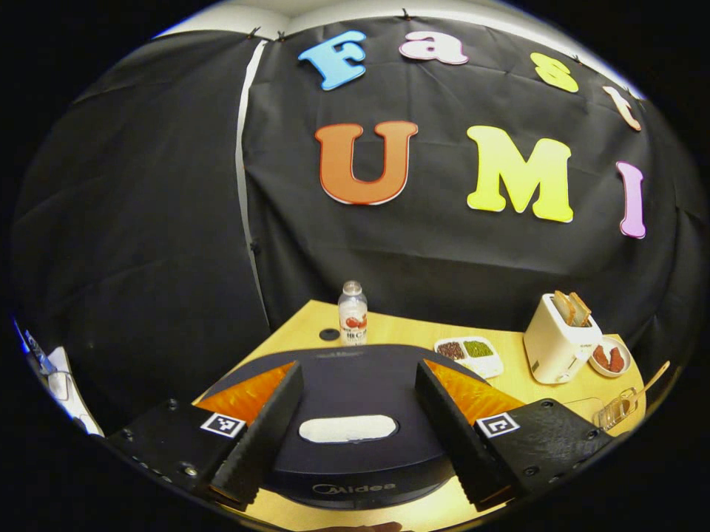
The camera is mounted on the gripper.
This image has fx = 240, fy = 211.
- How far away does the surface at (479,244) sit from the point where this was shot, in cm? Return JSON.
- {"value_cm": 58.7}
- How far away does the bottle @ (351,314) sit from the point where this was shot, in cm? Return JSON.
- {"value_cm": 46.8}
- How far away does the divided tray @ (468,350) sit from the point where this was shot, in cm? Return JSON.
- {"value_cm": 45.2}
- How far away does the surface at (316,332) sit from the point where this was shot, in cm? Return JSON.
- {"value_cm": 59.9}
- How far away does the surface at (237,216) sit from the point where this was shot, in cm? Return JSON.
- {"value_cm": 76.3}
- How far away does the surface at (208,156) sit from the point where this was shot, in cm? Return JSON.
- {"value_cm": 61.6}
